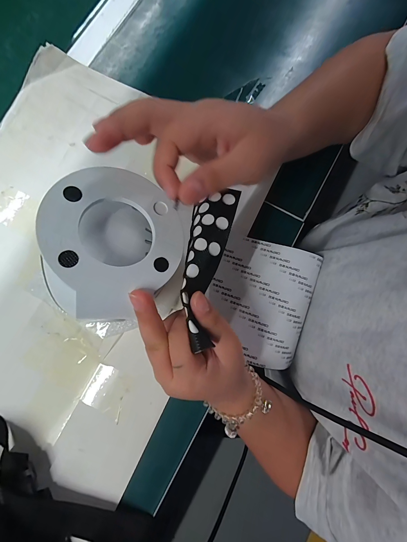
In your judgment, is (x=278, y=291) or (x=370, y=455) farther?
(x=278, y=291)

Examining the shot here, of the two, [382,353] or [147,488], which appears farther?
[147,488]

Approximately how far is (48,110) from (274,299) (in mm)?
367

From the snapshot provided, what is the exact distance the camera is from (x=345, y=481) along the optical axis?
218 millimetres

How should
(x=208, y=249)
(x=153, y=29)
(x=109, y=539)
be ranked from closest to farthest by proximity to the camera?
1. (x=208, y=249)
2. (x=109, y=539)
3. (x=153, y=29)

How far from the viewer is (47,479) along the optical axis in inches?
9.82

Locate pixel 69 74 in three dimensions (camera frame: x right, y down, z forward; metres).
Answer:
(-0.178, -0.260, 0.328)

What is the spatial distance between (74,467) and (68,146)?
0.37m

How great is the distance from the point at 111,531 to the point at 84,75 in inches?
20.52

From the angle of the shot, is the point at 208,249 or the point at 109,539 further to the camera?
the point at 109,539

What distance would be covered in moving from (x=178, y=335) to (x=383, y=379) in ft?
0.55

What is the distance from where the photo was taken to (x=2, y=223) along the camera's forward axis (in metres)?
0.30

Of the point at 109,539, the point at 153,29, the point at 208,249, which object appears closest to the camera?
the point at 208,249

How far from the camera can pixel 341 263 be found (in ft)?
0.87

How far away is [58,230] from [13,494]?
26.4cm

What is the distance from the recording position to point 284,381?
32.0 cm

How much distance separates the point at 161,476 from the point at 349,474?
177 millimetres

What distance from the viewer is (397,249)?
0.21m

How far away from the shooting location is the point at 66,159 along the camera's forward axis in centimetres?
31.4

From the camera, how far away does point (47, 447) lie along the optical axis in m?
0.26

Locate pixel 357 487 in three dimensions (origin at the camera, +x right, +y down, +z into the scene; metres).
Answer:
(0.128, 0.180, 0.206)

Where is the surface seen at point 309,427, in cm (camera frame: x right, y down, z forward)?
(10.9, 16.1, 25.5)

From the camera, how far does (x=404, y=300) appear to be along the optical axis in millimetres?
204
